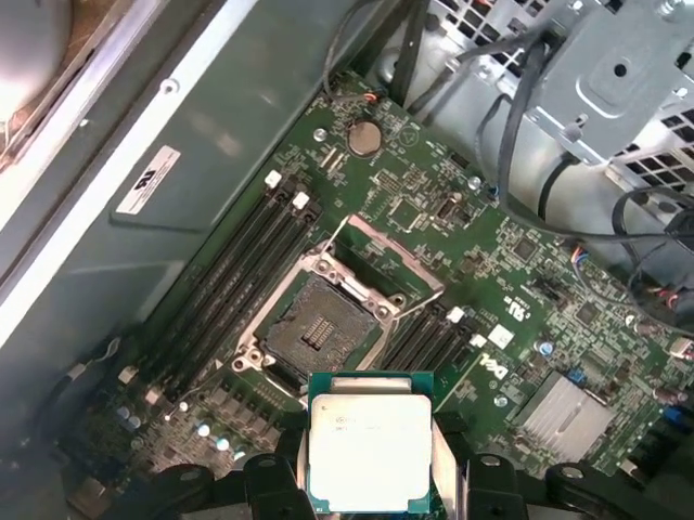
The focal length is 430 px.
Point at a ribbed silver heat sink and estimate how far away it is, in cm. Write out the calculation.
Pixel: (564, 406)
Edges: (533, 397), (595, 442)
Size in the image = sqrt((595 - 533)^2 + (442 - 397)^2) = 77 px
True size ≈ 4.8 cm
Distance = focal length * true size / size in the image = 430 * 4.8 / 77 = 26.8 cm
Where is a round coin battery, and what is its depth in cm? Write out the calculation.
Pixel: (363, 135)
Edges: (364, 121), (364, 156)
Size in the image = 156 - 121 = 35 px
True size ≈ 2.1 cm
Distance = focal length * true size / size in the image = 430 * 2.1 / 35 = 25.8 cm
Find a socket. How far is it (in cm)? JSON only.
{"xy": [320, 330], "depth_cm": 27.3}
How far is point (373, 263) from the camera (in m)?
0.274
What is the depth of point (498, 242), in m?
0.275
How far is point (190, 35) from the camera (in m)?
0.121
